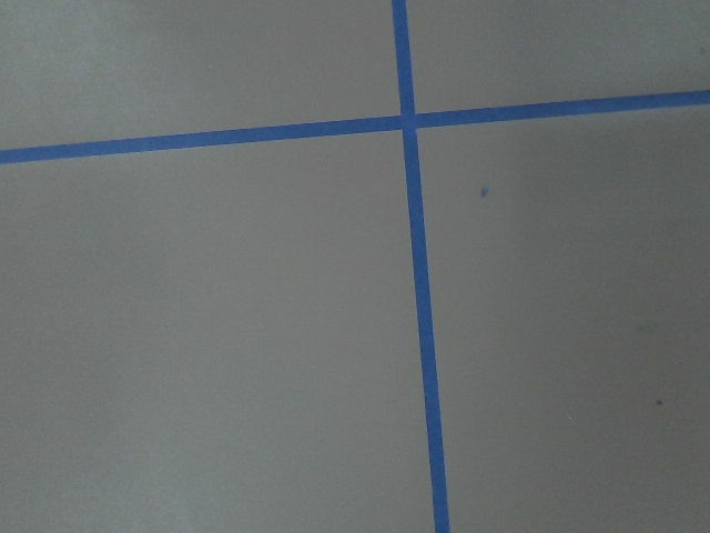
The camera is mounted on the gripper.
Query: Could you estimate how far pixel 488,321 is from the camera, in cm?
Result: 35.3 cm.
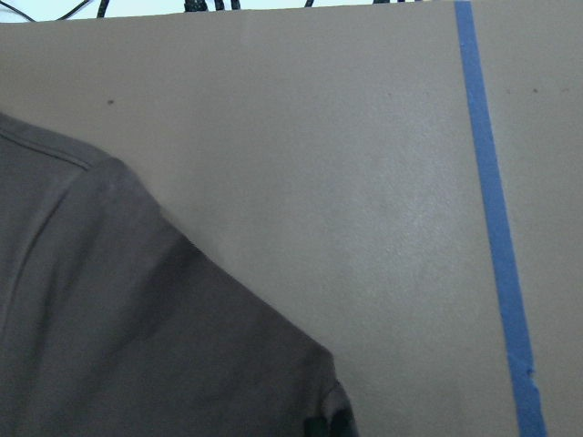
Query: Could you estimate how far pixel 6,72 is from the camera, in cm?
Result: 28.2 cm.
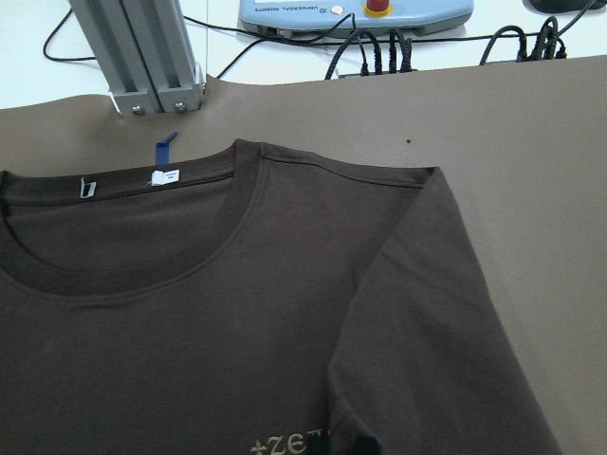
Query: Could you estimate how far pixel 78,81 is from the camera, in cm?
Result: 53.6 cm.
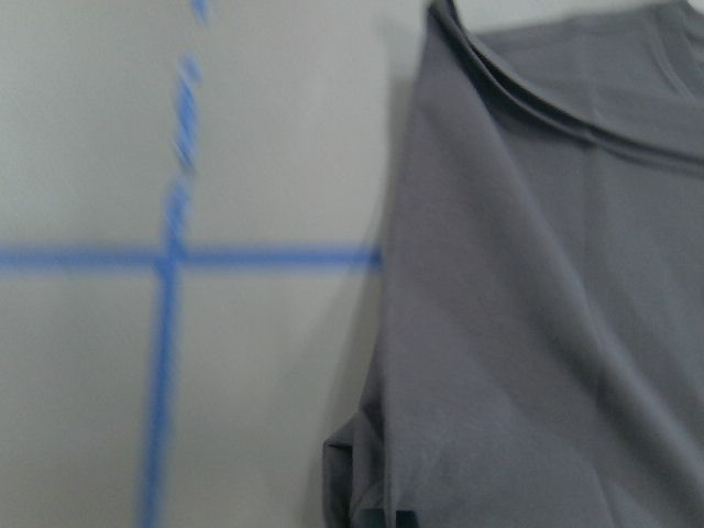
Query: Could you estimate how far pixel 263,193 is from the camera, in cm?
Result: 25.7 cm.
